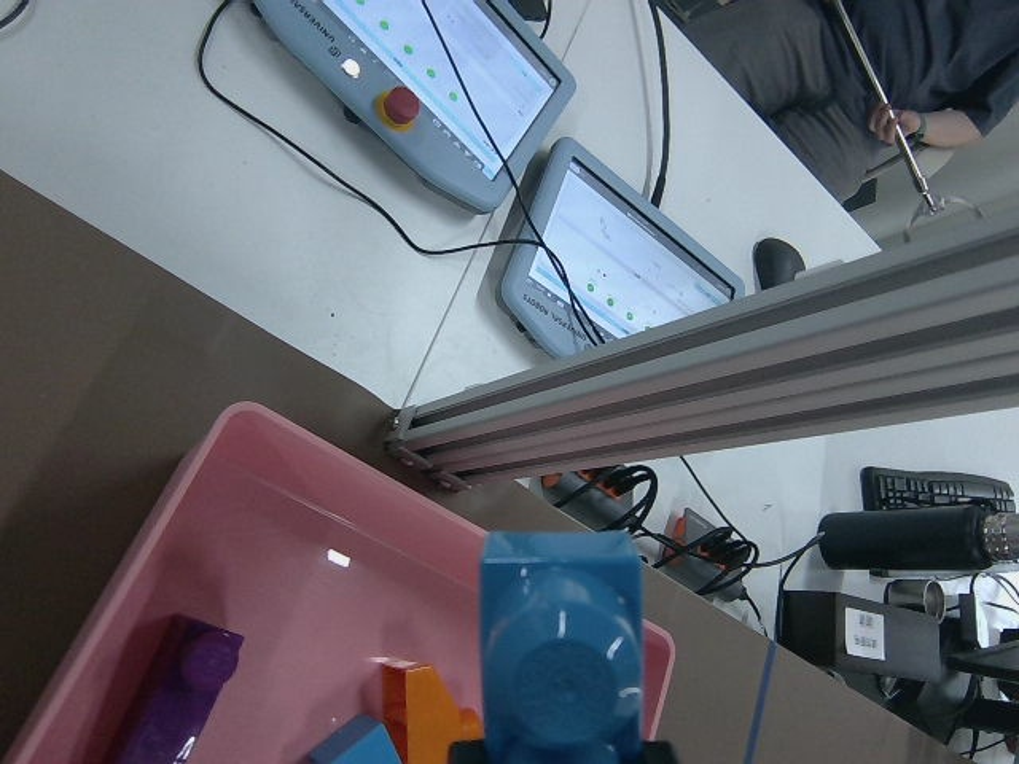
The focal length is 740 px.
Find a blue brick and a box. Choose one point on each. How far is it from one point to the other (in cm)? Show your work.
Blue brick: at (561, 653), depth ≈ 14.3 cm
Box: at (255, 524), depth ≈ 43.8 cm
Offset across the image ≈ 16.3 cm
Depth offset = 43.8 − 14.3 = 29.5 cm
Straight-line distance = √(offset across the image² + depth offset²) = √(16.3² + 29.5²) = 33.7 cm
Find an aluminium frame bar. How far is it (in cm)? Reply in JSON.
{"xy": [718, 373], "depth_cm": 28.3}
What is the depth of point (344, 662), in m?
0.455
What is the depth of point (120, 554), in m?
0.397
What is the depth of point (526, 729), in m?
0.143
